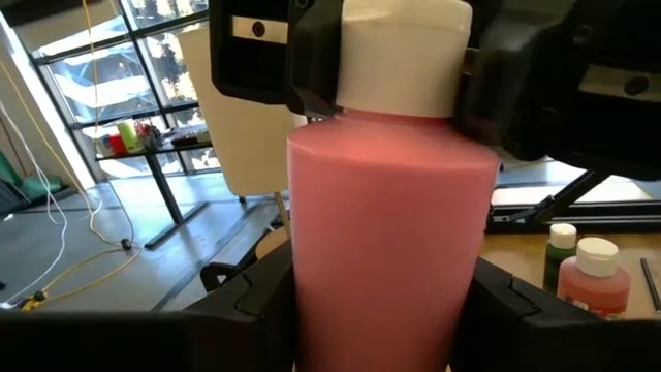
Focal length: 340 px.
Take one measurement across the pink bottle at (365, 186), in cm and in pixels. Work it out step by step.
Actual span ≈ 4.1 cm
Edges: (289, 186), (493, 186)
Span in the image = 493 - 289 = 204 px
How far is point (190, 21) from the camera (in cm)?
337.3
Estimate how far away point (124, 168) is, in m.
4.077
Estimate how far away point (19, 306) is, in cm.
218.5
